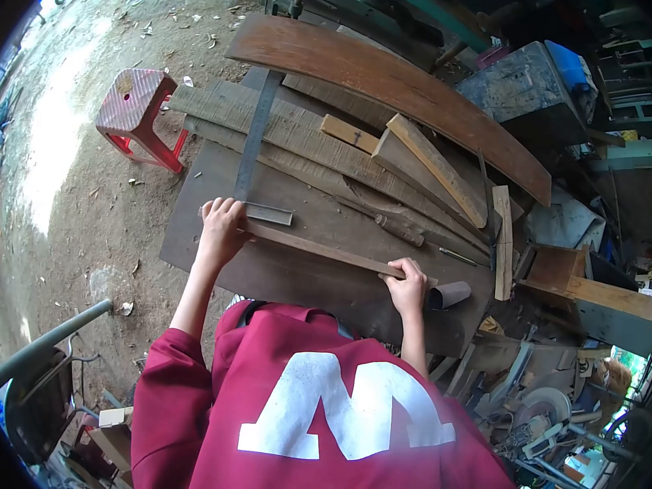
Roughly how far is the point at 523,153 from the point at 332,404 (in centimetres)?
78.8

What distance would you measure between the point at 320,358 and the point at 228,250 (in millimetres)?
219

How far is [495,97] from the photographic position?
930 millimetres

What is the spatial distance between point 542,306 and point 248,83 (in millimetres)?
2885

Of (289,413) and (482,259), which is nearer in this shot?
(289,413)

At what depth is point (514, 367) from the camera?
0.908 m

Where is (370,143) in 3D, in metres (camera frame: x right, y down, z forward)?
(0.087, -0.204, 0.468)

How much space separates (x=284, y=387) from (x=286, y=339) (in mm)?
74

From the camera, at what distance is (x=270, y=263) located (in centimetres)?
49.0

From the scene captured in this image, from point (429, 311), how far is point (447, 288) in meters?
0.074

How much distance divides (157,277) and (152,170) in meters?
0.578

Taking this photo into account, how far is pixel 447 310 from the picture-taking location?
572 millimetres

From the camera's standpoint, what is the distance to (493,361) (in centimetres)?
92.7

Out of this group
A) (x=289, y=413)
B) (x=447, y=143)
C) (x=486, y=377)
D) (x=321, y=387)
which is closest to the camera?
(x=289, y=413)

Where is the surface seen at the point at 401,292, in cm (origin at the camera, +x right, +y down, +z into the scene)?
(13.4, 8.6, 42.5)

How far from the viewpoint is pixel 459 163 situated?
1.742 feet

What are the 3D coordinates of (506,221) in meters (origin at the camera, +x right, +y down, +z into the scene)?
(0.468, -0.061, 0.525)

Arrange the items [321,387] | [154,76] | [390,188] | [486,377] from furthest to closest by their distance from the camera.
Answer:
1. [486,377]
2. [154,76]
3. [390,188]
4. [321,387]

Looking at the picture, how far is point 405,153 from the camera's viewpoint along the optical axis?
1.447 ft

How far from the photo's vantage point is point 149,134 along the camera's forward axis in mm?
714

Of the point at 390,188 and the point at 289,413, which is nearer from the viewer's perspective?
the point at 289,413

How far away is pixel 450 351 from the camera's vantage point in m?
0.593

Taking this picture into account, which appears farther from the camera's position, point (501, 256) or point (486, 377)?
point (486, 377)
